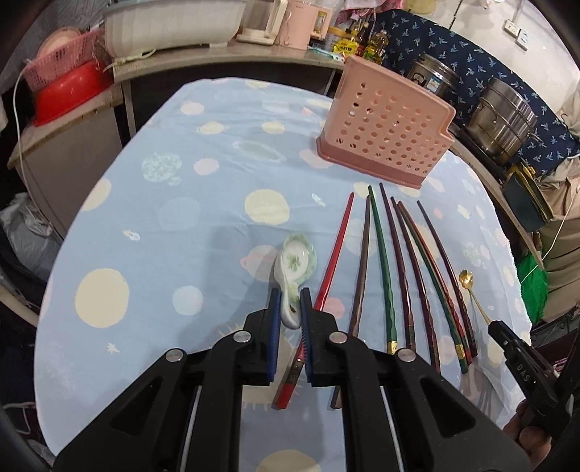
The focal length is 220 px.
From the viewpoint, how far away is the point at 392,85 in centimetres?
19.6

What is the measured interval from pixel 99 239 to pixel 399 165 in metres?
0.382

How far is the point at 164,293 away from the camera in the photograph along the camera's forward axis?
0.150 m

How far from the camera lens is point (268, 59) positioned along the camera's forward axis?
472 millimetres

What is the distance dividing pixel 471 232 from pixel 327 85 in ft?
2.569

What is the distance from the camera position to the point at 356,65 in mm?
190

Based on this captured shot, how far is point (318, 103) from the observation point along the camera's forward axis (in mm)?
391

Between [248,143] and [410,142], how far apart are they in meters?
0.221

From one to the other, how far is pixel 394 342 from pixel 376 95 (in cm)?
26.5

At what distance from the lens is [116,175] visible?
7.74 inches

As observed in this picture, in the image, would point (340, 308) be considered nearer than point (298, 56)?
Yes

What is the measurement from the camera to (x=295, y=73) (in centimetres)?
62.7

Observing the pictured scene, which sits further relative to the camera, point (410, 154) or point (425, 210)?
point (425, 210)

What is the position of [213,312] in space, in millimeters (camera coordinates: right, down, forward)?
(-57, 57, 153)

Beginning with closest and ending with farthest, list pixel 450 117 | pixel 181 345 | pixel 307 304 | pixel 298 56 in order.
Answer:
pixel 307 304, pixel 181 345, pixel 450 117, pixel 298 56

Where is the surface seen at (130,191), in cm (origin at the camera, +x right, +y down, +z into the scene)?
(-17.3, -4.8, 19.2)

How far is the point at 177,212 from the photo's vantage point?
0.194 meters

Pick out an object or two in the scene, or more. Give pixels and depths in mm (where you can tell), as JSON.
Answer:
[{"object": "red basin", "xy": [69, 91]}, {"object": "white-and-green ceramic spoon", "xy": [294, 267], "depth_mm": 149}]
